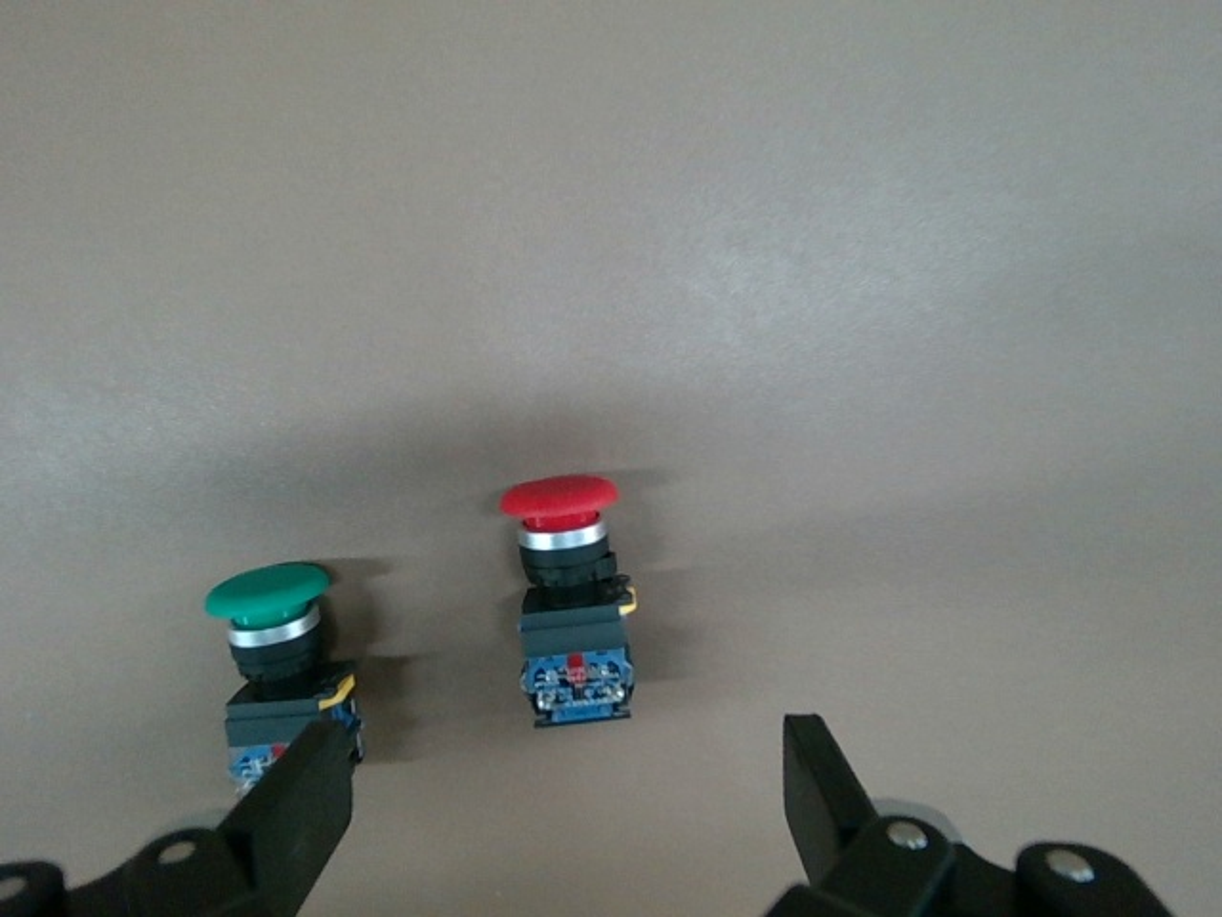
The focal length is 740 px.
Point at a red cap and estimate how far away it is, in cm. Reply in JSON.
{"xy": [554, 505], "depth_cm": 23.0}
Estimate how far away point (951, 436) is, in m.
0.256
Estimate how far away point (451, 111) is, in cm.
24.5
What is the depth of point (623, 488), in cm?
26.1
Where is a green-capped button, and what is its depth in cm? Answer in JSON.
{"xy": [270, 597], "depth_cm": 23.6}
